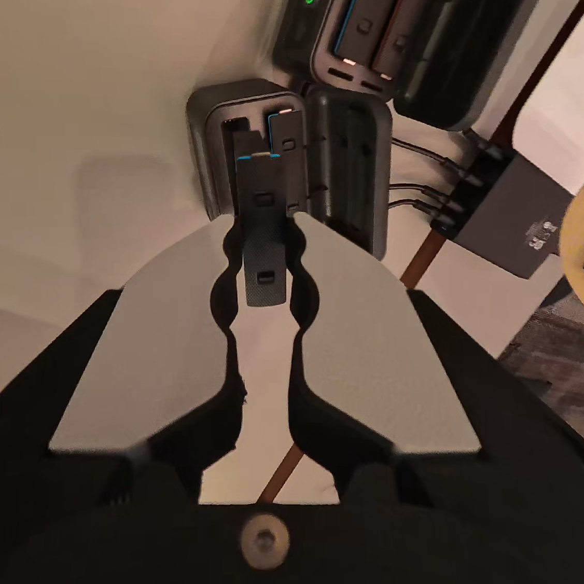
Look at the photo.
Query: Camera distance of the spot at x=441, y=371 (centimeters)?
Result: 8.0 centimetres
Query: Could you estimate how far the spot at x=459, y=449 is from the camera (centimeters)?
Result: 6.8 centimetres
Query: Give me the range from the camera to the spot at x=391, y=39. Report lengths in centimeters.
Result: 16.5 centimetres
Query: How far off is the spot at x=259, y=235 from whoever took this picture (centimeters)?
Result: 13.3 centimetres
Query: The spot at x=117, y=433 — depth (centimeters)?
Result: 6.6 centimetres
